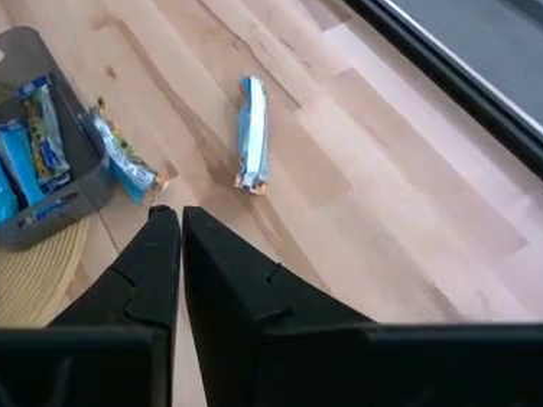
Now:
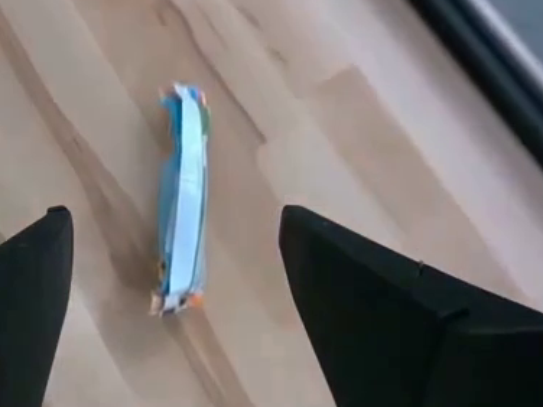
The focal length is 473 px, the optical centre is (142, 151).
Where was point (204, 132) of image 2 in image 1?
[264, 94]
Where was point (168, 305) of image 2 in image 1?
[245, 182]
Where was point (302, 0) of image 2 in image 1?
[318, 36]
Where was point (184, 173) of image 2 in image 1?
[253, 113]
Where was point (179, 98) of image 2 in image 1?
[249, 78]
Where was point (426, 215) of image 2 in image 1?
[404, 144]
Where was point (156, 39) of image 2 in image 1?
[232, 57]
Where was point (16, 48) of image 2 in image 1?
[149, 63]
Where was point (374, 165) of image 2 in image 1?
[369, 117]
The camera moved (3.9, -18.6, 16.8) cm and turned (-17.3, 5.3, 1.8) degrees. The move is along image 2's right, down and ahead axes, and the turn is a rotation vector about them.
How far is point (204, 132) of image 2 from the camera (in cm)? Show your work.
Match in image 1: (264, 94)
Lens distortion: small
Corrected for the turn = (264, 94) rotated by (17.3, -5.3, -1.8) degrees = (222, -62)
Parallax in y = -62 - 132 = -194 px
Pixels from centre = -62 - 151 = -213 px
Depth = (focal length * move down - pixels from centre * move ahead) / parallax = (473 * (-18.6) - (-213) * 16.8) / (-194) = (-8797.8 - (-3578.4)) / (-194) = -5219.4 / (-194) = 26.9 cm
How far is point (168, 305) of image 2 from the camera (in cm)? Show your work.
Match in image 1: (245, 182)
Lens distortion: small
Corrected for the turn = (245, 182) rotated by (17.3, -5.3, -1.8) degrees = (200, 35)
Parallax in y = 35 - 305 = -270 px
Pixels from centre = 35 - 151 = -116 px
Depth = (focal length * move down - pixels from centre * move ahead) / parallax = (473 * (-18.6) - (-116) * 16.8) / (-270) = (-8797.8 - (-1948.8)) / (-270) = -6849 / (-270) = 25.4 cm
